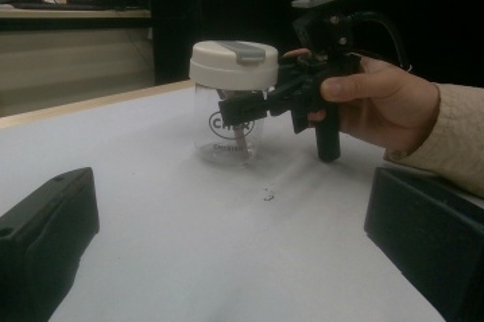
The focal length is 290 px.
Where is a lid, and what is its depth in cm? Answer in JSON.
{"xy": [233, 65], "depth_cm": 24.2}
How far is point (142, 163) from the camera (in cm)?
30.6
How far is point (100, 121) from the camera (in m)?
0.39
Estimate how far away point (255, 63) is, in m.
0.24
